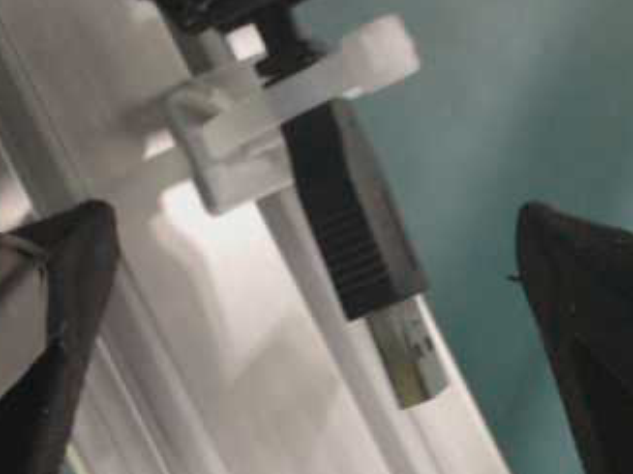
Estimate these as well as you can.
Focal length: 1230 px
**From this vantage point, how far off is the surface at (376, 57) (centimeters)? Return JSON.**
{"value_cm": 14.1}

**Along the viewing direction, how far away is the surface at (254, 324) (centimeters)? Return JSON.**
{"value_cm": 18.2}

**From where this photo was taken, how far away is the surface at (361, 177) (centimeters)? Return JSON.**
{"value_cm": 14.4}

**What's the range from the camera to the surface at (597, 130) (centimeters)? Return JSON.**
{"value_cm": 24.5}

**How much distance separates the camera from the surface at (204, 95) (centimeters)? Return JSON.**
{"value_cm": 17.0}

